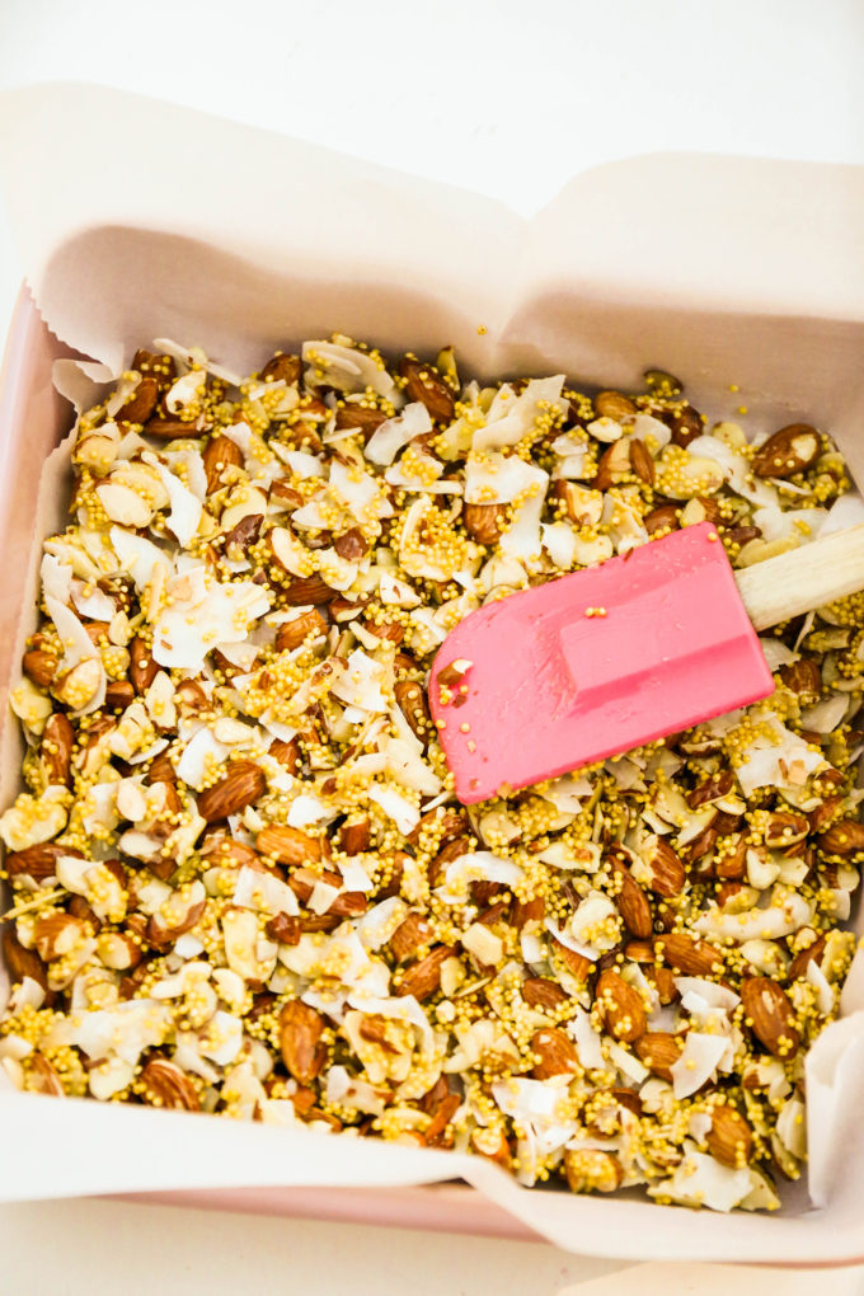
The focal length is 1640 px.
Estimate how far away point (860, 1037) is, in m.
0.40
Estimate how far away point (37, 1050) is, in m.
0.41
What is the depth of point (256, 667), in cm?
44.7
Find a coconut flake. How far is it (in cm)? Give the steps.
Pixel: (347, 370)
Edge pixels: (303, 352), (400, 393)
Apparent size = √((400 − 303)² + (393 − 352)²) = 105 px
Real size ≈ 3.0 cm
Depth = focal length × real size ÷ apparent size = 1640 × 3.0 ÷ 105 = 46.9 cm
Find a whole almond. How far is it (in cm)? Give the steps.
Pixel: (303, 1041)
Edge pixels: (295, 999), (308, 1084)
Apparent size = √((308 − 295)² + (1084 − 999)²) = 86 px
Real size ≈ 2.1 cm
Depth = focal length × real size ÷ apparent size = 1640 × 2.1 ÷ 86 = 40.0 cm
